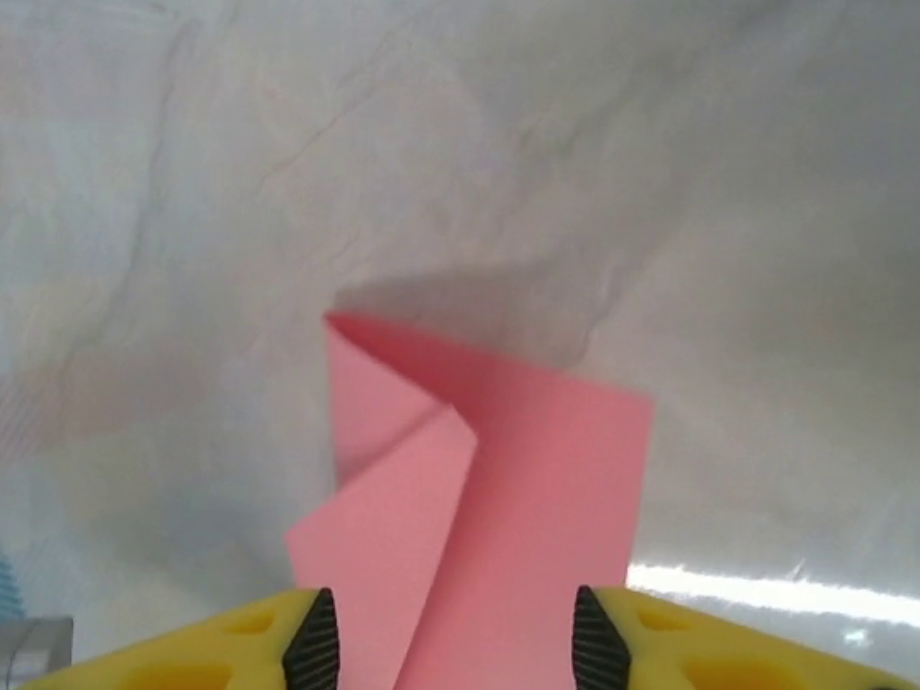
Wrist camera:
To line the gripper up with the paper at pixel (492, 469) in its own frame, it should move 10 mm right and 24 mm down.
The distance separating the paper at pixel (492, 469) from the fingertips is 76 mm.
